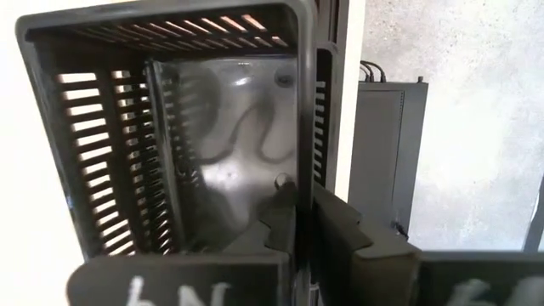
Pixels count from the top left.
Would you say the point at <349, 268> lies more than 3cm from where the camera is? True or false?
true

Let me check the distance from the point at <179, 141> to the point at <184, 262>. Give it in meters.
As the crow flies, the point at <179, 141> to the point at <184, 262> is 0.162m.

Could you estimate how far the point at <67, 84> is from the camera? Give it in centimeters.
From the lens, the point at <67, 84> is about 13.1cm away.

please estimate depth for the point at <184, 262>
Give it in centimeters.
Seen from the camera, the point at <184, 262> lies at a depth of 3.4cm.

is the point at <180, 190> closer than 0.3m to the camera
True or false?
true

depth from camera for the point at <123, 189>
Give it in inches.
Along the camera's viewing axis, the point at <123, 189> is 6.4in out.

